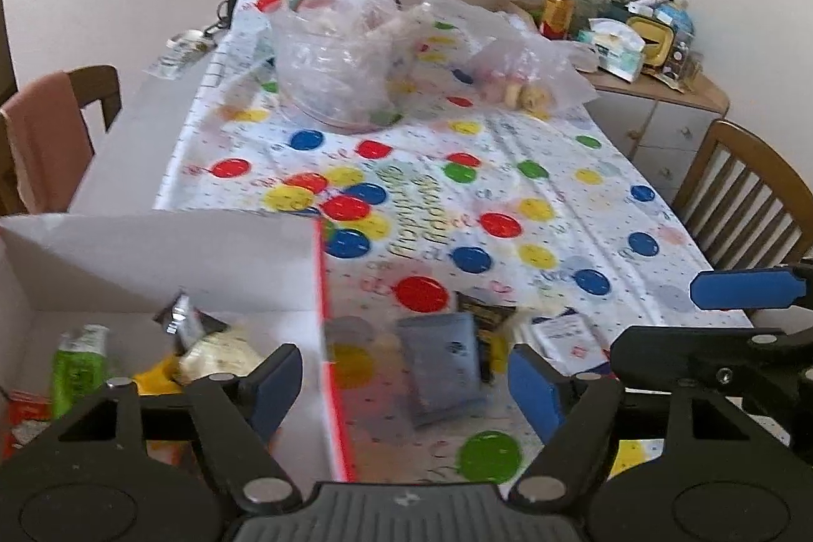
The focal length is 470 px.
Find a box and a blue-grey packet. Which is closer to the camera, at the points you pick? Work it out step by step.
Box: pixel (321, 300), depth ~ 26.9 cm
Blue-grey packet: pixel (442, 365), depth ~ 33.9 cm
Depths: 26.9 < 33.9
Closer to the camera: box
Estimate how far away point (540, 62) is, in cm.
67.0
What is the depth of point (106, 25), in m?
0.809
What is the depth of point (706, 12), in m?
1.012
